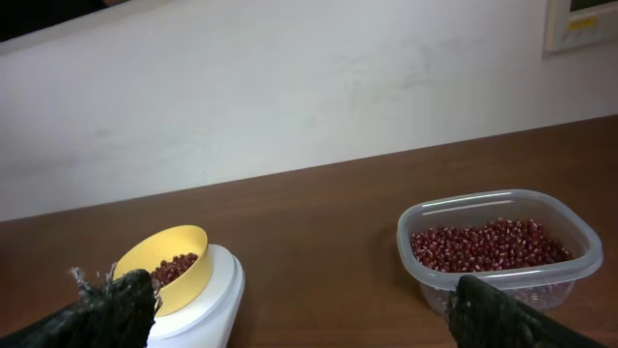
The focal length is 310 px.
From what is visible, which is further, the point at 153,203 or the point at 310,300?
the point at 153,203

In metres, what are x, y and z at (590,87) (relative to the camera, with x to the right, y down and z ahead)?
(0.502, -0.152, 0.549)

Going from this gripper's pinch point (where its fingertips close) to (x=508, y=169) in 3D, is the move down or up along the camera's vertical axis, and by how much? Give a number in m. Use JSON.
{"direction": "up", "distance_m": 0.041}

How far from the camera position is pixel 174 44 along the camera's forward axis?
23.05 inches

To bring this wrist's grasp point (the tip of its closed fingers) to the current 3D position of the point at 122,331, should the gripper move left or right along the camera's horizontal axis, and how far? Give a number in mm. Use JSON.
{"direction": "left", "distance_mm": 47}

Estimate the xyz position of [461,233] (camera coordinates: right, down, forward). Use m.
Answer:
(0.172, 0.066, 0.346)

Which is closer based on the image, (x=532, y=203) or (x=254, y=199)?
(x=532, y=203)

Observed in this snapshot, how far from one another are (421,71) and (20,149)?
90.8 cm

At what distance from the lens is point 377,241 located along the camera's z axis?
0.431 meters

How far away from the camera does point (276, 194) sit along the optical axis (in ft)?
2.013

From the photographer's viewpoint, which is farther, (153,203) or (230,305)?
(153,203)

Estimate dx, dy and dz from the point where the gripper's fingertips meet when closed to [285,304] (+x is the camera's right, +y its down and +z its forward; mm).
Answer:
(-25, 122, 278)

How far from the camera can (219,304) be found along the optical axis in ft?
1.173

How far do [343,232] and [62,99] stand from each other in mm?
656

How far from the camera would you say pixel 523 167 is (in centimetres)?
49.6

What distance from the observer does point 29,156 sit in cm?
74.0

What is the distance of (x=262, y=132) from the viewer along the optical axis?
65.2 cm

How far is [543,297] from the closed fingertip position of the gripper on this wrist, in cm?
28.6

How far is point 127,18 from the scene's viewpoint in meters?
0.572

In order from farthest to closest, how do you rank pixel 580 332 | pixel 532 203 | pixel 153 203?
pixel 153 203 > pixel 532 203 > pixel 580 332

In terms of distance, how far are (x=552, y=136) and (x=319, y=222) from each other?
1.467 ft

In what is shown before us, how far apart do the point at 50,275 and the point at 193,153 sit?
33.7 centimetres

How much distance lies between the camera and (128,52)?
0.601 metres

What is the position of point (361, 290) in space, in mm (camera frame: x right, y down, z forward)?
(65, 136, 365)

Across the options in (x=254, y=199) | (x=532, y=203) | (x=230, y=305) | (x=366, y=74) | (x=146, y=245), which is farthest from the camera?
(x=254, y=199)

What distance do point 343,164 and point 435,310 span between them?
37.5 centimetres

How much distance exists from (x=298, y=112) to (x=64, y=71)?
0.486m
